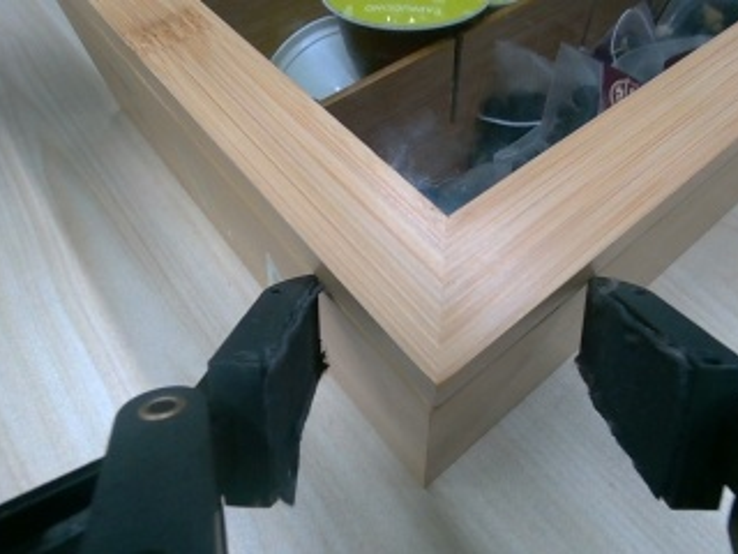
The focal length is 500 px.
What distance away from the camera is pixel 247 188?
0.108 meters

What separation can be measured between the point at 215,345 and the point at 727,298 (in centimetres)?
18.8

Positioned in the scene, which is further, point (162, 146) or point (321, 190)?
point (162, 146)

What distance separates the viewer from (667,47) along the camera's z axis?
0.155 meters

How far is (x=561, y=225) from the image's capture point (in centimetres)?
9.1

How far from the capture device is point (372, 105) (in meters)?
0.143

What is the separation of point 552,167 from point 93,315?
0.170m

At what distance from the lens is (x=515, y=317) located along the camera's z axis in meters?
0.082

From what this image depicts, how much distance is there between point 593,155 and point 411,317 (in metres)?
0.053

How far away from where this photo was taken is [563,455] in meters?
0.151

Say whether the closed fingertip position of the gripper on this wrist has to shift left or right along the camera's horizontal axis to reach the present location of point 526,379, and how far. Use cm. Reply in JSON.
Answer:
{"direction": "right", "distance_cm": 2.3}

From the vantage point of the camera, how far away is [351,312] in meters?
0.082

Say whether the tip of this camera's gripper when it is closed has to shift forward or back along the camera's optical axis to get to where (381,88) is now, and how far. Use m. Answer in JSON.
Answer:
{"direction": "forward", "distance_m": 0.029}

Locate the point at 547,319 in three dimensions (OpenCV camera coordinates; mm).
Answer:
(31, 7, 84)

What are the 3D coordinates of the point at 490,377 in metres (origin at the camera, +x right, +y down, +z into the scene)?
(0.022, 0.018, 0.089)

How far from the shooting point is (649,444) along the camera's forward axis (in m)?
0.072

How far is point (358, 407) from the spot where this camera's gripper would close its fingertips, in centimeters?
6.3

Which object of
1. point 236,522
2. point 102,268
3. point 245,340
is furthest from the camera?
point 102,268

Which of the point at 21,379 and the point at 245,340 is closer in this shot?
the point at 245,340

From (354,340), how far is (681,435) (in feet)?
0.174

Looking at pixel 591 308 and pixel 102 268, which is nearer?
pixel 591 308

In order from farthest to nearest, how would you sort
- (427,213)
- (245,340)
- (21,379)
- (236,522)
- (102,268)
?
(102,268), (21,379), (236,522), (427,213), (245,340)

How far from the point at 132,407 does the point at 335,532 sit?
10.0cm

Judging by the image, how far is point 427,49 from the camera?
144mm

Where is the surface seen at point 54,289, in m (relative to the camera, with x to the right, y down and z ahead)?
(-0.119, 0.005, 0.199)

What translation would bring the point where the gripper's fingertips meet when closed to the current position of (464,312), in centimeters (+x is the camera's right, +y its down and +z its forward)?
(-0.1, 0.0, -2.8)
